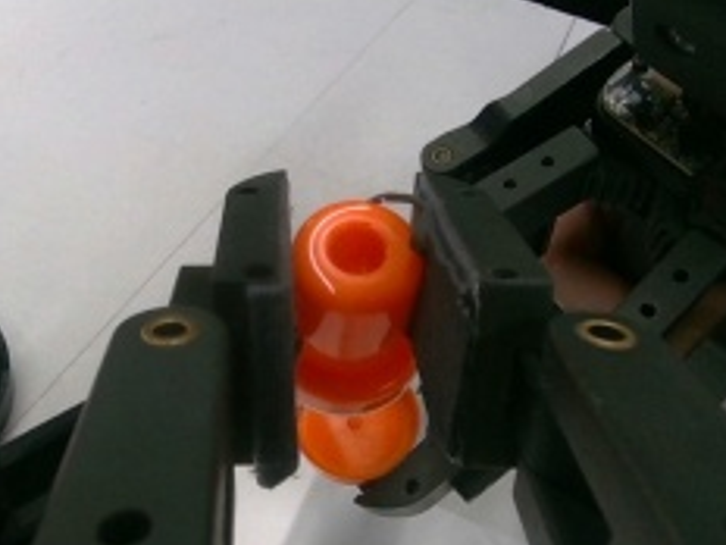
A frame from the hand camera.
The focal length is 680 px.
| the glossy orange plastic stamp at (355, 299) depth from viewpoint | 96 mm |
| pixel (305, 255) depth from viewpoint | 97 mm |
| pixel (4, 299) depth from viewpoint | 204 mm |
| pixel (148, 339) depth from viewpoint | 71 mm |
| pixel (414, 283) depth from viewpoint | 100 mm |
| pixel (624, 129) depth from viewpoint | 153 mm |
